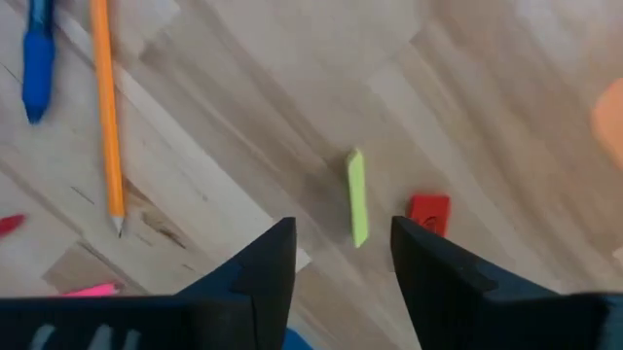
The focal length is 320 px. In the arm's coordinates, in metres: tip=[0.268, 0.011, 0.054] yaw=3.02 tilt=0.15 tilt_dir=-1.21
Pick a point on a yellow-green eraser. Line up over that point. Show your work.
Yellow-green eraser: at (358, 197)
Going straight down, the gripper lands at: (345, 184)
Offset right in the picture ~ 0.007 m
Offset up in the picture ~ -0.007 m
Picture right, in the arm's axes = (cos(yaw), sin(yaw)) = (cos(3.02), sin(3.02)) = (-0.993, 0.121)
Picture up, in the arm's axes = (-sin(yaw), cos(yaw)) = (-0.121, -0.993)
Move = offset right * picture right + offset up * picture up = 0.007 * (-0.993, 0.121) + (-0.007) * (-0.121, -0.993) = (-0.006, 0.008) m
Target = tip + move = (0.268, 0.011) + (-0.006, 0.008) = (0.262, 0.019) m
Length of the move = sqrt((-0.006)**2 + 0.008**2) = 0.010 m
Lined up already (within 0.02 m)? 0.010 < 0.02, so yes
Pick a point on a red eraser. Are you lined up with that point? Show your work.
Red eraser: at (428, 213)
Going straight down, the gripper lands at: (345, 184)
Offset right in the picture ~ 0.045 m
Offset up in the picture ~ -0.016 m
Picture right, in the arm's axes = (cos(yaw), sin(yaw)) = (cos(3.02), sin(3.02)) = (-0.993, 0.121)
Picture up, in the arm's axes = (-sin(yaw), cos(yaw)) = (-0.121, -0.993)
Move = offset right * picture right + offset up * picture up = 0.045 * (-0.993, 0.121) + (-0.016) * (-0.121, -0.993) = (-0.043, 0.021) m
Target = tip + move = (0.268, 0.011) + (-0.043, 0.021) = (0.225, 0.032) m
Length of the move = sqrt((-0.043)**2 + 0.021**2) = 0.048 m
Lined up (within 0.02 m)? 0.048 >= 0.02, so no
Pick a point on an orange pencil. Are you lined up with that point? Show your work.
Orange pencil: at (108, 111)
Going straight down, the gripper lands at: (345, 184)
Offset right in the picture ~ -0.125 m
Offset up in the picture ~ 0.039 m
Picture right, in the arm's axes = (cos(yaw), sin(yaw)) = (cos(3.02), sin(3.02)) = (-0.993, 0.121)
Picture up, in the arm's axes = (-sin(yaw), cos(yaw)) = (-0.121, -0.993)
Move = offset right * picture right + offset up * picture up = -0.125 * (-0.993, 0.121) + 0.039 * (-0.121, -0.993) = (0.119, -0.054) m
Target = tip + move = (0.268, 0.011) + (0.119, -0.054) = (0.387, -0.043) m
Length of the move = sqrt(0.119**2 + (-0.054)**2) = 0.131 m
Lined up (within 0.02 m)? 0.131 >= 0.02, so no
